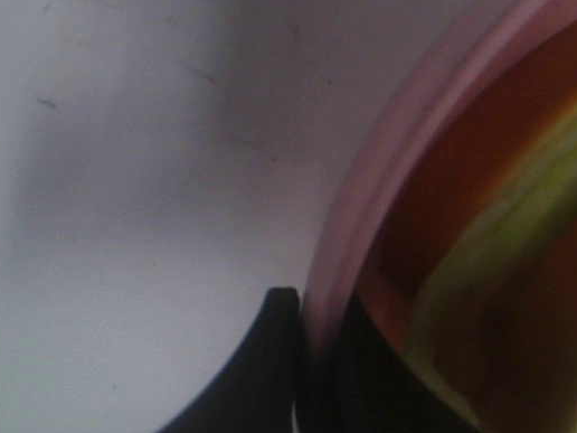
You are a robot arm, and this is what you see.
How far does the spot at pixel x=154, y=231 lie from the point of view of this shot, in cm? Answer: 17.9 centimetres
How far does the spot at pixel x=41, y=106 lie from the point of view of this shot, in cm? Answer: 15.3 centimetres
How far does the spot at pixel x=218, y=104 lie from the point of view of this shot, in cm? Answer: 16.9 centimetres
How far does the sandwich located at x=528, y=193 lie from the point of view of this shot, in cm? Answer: 8.6 centimetres
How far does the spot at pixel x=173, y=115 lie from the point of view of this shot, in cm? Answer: 16.6 centimetres
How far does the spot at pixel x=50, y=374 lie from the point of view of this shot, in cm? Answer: 18.6 centimetres
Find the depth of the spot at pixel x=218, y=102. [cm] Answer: 16.9 centimetres
